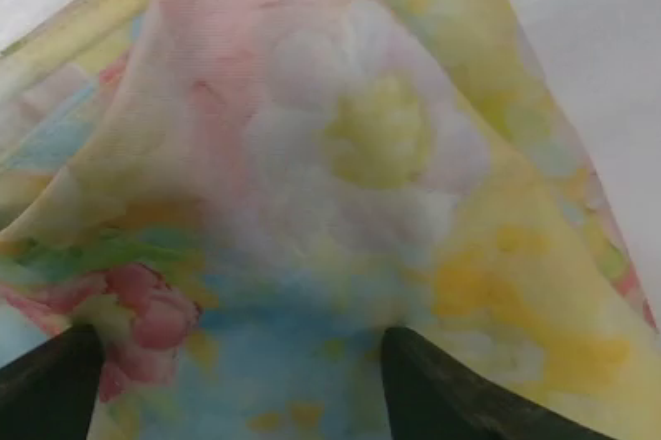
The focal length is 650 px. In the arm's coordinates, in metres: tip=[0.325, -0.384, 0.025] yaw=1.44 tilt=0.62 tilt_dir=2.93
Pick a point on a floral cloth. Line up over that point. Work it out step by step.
Floral cloth: at (285, 144)
Going straight down, the gripper lands at: (237, 341)
Error right in the picture ≈ 0.010 m
Error up in the picture ≈ 0.045 m
Picture right, in the arm's axes = (cos(yaw), sin(yaw)) = (cos(1.44), sin(1.44)) = (0.130, 0.991)
Picture up, in the arm's axes = (-sin(yaw), cos(yaw)) = (-0.991, 0.130)
Move = error right · picture right + error up · picture up = 0.010 · (0.130, 0.991) + 0.045 · (-0.991, 0.130) = (-0.043, 0.016) m
Target = tip + move = (0.325, -0.384) + (-0.043, 0.016) = (0.282, -0.368) m
Distance to move = √((-0.043)² + 0.016²) = 0.046 m
Lined up before moving (within 0.02 m)? 0.046 ≥ 0.02, so no
